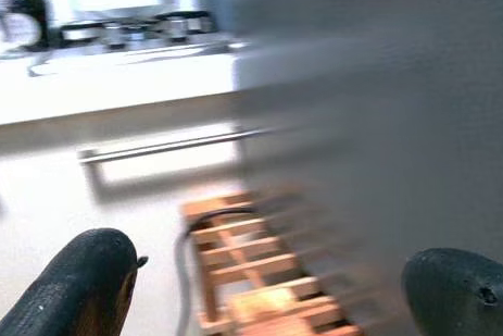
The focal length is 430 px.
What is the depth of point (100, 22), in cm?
70.3
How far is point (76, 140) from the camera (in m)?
0.474
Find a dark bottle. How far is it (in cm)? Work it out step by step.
Position in the image: (27, 7)
Endpoints: (8, 11), (47, 6)
Apparent size = √((47 − 8)² + (11 − 6)²) = 39 px
Actual size ≈ 6.5 cm
Distance = focal length × actual size / apparent size = 430 × 6.5 / 39 = 71.7 cm
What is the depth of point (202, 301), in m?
0.601
